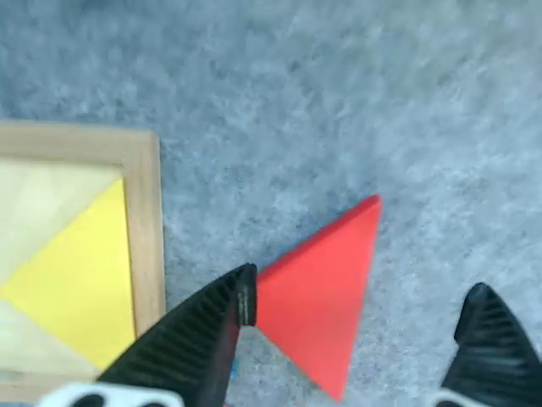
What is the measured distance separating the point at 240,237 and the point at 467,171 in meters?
0.084

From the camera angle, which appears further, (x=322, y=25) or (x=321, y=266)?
(x=321, y=266)

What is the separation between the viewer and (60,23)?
0.117 metres

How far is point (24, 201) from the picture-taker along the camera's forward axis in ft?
0.446

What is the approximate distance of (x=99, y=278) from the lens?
0.141 m

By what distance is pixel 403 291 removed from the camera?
0.499 ft

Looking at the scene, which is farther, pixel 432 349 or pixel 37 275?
pixel 432 349

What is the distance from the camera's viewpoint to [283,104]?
0.409ft

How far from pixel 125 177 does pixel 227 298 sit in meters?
0.055

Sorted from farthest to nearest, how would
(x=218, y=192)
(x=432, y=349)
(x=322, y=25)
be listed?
1. (x=432, y=349)
2. (x=218, y=192)
3. (x=322, y=25)

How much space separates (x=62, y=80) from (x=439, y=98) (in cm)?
12.1

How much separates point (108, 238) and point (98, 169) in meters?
0.025

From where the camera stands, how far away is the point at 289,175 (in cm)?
13.4

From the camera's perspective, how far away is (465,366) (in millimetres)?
81

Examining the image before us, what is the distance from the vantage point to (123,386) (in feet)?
0.246

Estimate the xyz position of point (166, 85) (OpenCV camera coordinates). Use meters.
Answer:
(-0.037, -0.038, 0.123)

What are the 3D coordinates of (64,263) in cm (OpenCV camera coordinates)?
(-7.8, 2.2, 13.9)
